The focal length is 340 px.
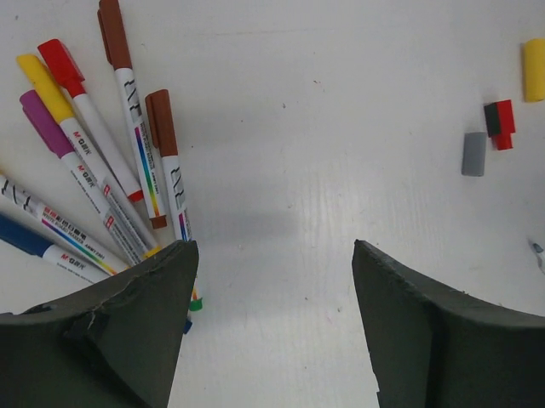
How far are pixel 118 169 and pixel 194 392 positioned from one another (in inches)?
6.12

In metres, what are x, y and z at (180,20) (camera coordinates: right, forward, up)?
(-0.059, 0.211, 0.119)

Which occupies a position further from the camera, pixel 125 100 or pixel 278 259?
pixel 278 259

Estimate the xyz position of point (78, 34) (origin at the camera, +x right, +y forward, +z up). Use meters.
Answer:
(-0.120, 0.204, 0.107)

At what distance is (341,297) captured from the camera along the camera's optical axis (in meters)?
0.233

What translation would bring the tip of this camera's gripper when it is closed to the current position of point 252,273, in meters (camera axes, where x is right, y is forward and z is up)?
(-0.014, 0.075, -0.026)

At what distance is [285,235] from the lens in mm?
226

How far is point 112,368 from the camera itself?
7.5 centimetres

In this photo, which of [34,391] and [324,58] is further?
[324,58]

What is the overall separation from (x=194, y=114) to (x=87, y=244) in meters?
0.104

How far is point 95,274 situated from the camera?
0.669 feet

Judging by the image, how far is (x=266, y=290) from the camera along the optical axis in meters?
0.226

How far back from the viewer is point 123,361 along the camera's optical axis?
0.081 metres

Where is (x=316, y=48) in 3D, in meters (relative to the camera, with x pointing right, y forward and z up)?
(0.029, 0.222, 0.107)

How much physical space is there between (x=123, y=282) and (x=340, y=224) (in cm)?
16.3

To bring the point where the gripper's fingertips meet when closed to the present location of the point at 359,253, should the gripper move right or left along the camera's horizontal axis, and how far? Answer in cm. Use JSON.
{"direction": "right", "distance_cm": 3.5}

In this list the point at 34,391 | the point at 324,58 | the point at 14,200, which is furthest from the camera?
the point at 324,58

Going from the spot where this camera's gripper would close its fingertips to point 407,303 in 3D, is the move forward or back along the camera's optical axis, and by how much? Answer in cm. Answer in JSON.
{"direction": "back", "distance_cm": 6.2}

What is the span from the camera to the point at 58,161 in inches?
8.10

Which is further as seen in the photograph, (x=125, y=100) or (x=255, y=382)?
(x=255, y=382)

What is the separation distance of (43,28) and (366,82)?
0.207 metres

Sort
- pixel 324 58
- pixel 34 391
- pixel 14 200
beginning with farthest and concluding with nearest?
pixel 324 58
pixel 14 200
pixel 34 391

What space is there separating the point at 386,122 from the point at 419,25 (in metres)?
0.072

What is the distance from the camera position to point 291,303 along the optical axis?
0.750ft

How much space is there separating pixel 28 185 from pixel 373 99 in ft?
0.753

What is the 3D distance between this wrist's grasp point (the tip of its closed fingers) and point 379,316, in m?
0.056

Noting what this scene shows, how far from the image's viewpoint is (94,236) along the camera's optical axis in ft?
0.689
